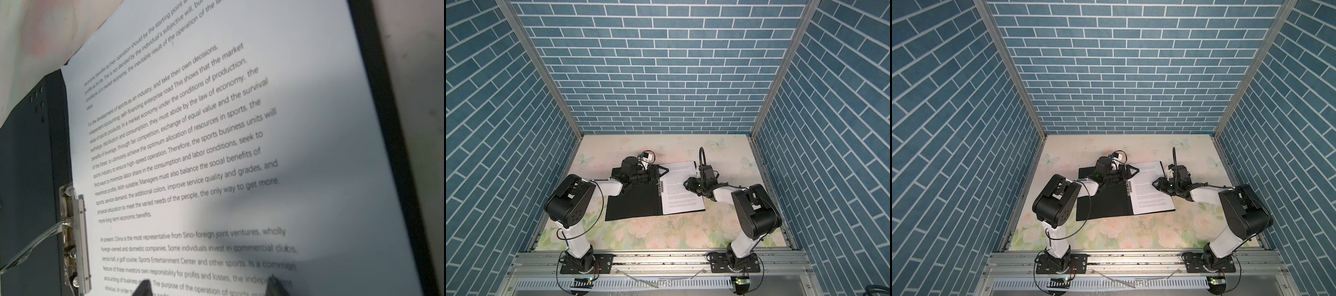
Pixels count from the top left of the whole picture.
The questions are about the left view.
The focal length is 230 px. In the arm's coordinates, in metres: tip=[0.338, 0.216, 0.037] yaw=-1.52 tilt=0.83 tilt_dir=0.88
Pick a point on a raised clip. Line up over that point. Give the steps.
Raised clip: at (74, 239)
Where the gripper would land: (229, 272)
Error right in the image ≈ -0.148 m
Error up in the image ≈ -0.008 m, after correcting for the viewing angle (in raw pixels, the point is above the landing spot)
Image right, in the arm's axes = (cos(yaw), sin(yaw)) = (cos(-1.52), sin(-1.52)) = (0.051, -0.999)
Image up, in the arm's axes = (-sin(yaw), cos(yaw)) = (0.999, 0.051)
Move = error right * image right + error up * image up = -0.148 * (0.051, -0.999) + (-0.008) * (0.999, 0.051) = (-0.016, 0.147) m
New position = tip + move = (0.338, 0.216) + (-0.016, 0.147) = (0.322, 0.363) m
Distance to move = sqrt((-0.016)^2 + 0.147^2) = 0.148 m
Already lined up (within 0.02 m)? 0.148 >= 0.02, so no
